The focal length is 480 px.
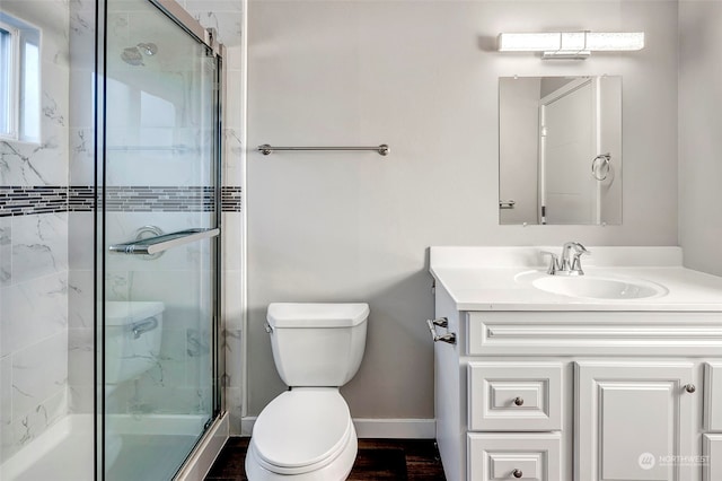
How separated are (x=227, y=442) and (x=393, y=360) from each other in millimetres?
831

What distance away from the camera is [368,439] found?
7.31 feet

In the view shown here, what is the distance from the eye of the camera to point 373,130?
7.16ft

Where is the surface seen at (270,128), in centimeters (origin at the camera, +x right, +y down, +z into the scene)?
(-41, -51, 219)

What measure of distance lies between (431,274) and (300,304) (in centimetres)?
60

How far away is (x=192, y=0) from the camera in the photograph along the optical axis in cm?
217

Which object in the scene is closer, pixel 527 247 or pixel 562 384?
pixel 562 384

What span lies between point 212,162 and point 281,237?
444 millimetres

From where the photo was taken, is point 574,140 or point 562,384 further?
point 574,140

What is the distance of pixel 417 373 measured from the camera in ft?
7.34

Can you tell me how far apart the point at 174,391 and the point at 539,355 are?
127 cm

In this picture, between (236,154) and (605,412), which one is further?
(236,154)

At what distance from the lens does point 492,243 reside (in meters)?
2.19

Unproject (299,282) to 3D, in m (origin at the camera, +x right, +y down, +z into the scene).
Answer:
(-0.28, 0.19, 2.22)

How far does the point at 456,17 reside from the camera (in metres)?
2.16

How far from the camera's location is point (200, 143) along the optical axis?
76.4 inches

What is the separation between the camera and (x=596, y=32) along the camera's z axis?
7.00ft

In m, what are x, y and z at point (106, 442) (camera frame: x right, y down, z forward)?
(-0.69, 0.55, 1.32)

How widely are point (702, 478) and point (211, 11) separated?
254cm

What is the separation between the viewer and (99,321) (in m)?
1.28

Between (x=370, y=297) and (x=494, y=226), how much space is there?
2.13 feet
